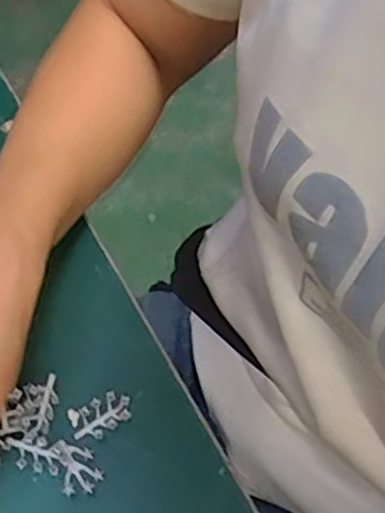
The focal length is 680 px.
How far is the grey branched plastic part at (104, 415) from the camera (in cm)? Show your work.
Edge pixels: (73, 427), (131, 400)
Actual size ≈ 3.0 cm
Apparent size = sqrt((131 - 73)^2 + (427 - 400)^2) = 64 px
Depth = focal length * actual size / apparent size = 680 * 3.0 / 64 = 31.9 cm
